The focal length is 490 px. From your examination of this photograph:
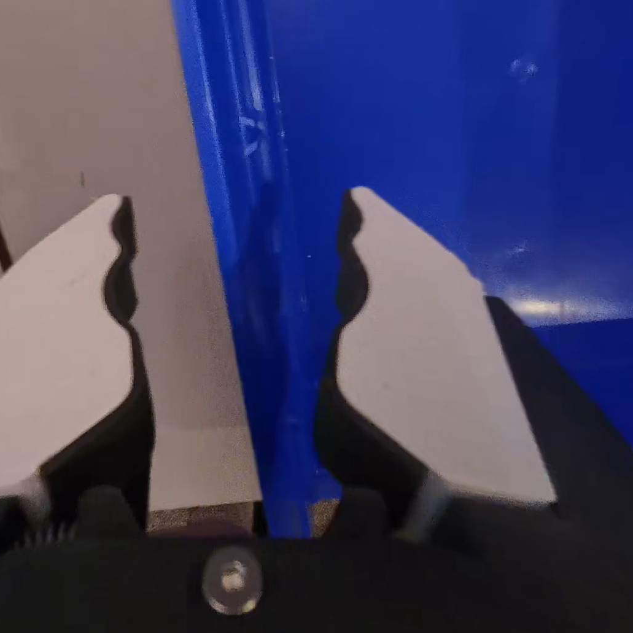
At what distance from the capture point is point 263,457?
141mm

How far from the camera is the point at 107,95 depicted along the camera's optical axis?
0.182m

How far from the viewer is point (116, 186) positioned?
19.9 centimetres

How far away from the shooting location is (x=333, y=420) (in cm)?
7.8

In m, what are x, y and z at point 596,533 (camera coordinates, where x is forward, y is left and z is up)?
(0.067, -0.030, -0.023)

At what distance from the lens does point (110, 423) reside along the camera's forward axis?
2.66 inches

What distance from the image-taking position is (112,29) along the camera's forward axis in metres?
0.170

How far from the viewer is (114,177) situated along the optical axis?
19.7cm

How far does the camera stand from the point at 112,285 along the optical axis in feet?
0.295

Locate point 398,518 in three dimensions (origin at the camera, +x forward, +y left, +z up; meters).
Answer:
(0.075, -0.010, -0.026)

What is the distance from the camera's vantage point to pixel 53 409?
2.67 inches

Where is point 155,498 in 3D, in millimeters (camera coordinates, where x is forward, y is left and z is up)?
(278, 91, -97)
